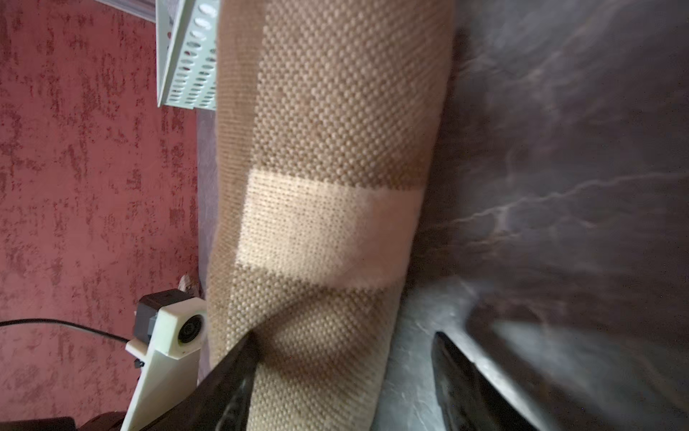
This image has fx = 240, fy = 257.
Operator: What's the camera's distance to the point at (236, 61)? Round it.
Robot: approx. 8 cm
Operator: Using depth, how far is the point at (310, 30) from the point at (445, 411)? Round it.
Robot: approx. 12 cm
Operator: How far does the camera sit from the point at (467, 198)? Round it.
Robot: approx. 10 cm
Operator: The point at (265, 83) is how far from the camera? Round it.
Robot: approx. 8 cm
Operator: Taking 5 cm as the threshold, is the point at (350, 60) beyond it from the camera? Reply YES or NO.
Robot: YES
Operator: The point at (465, 194) closer than the point at (310, 30)? Reply YES or NO.
Robot: NO
Operator: Estimate the distance that separates the point at (236, 61) and the point at (467, 198). Round it.
Robot: approx. 10 cm
Operator: Depth estimate for the point at (445, 411), please. Round it.
Robot: approx. 8 cm
